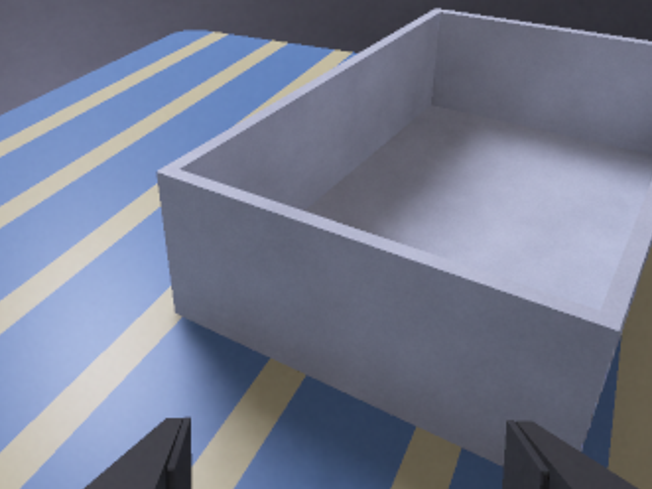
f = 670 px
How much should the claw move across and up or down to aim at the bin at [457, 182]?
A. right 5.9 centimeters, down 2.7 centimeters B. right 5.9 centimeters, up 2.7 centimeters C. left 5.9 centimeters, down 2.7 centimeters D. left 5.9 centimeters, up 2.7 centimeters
B. right 5.9 centimeters, up 2.7 centimeters
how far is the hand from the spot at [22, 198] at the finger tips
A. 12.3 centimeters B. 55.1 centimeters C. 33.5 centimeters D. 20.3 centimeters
D. 20.3 centimeters
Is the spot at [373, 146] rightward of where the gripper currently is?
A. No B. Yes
B. Yes
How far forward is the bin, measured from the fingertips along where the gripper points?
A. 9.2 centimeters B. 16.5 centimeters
B. 16.5 centimeters
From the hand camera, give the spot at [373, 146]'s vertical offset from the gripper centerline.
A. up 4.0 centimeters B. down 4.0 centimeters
A. up 4.0 centimeters
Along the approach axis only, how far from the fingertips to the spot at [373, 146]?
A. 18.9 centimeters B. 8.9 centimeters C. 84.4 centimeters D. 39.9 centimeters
A. 18.9 centimeters
